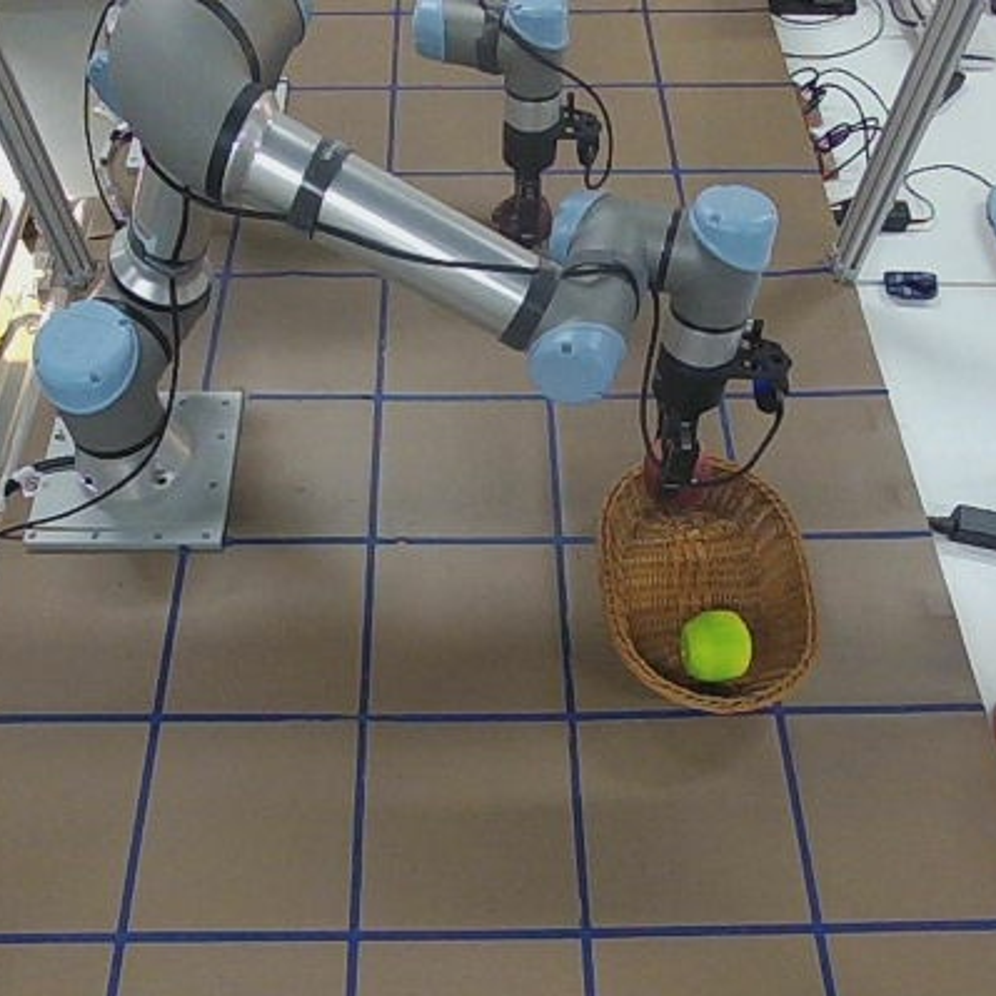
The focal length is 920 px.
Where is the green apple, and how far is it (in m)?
(717, 645), 1.005 m
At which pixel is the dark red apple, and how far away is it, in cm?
(525, 220), 126.3 cm
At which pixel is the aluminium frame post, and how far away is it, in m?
(942, 53), 1.101 m
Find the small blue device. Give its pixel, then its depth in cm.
(897, 283), 149.3 cm
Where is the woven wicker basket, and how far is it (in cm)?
(710, 600), 111.8 cm
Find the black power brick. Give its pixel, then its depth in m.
(967, 522), 1.264 m
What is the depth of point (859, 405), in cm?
129.2
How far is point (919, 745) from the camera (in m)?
1.043
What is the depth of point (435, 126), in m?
1.615
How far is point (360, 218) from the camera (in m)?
0.731
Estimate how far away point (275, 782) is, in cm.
102.8
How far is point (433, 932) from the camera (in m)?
0.950
